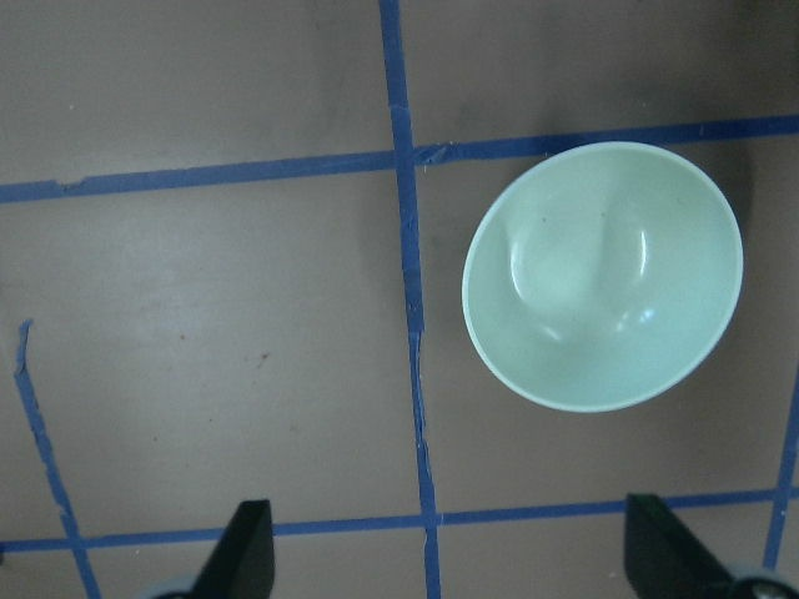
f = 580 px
- Looking at this frame, how far are the fingertips from the green bowl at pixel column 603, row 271? No need to be exact.
- 0.22 m.
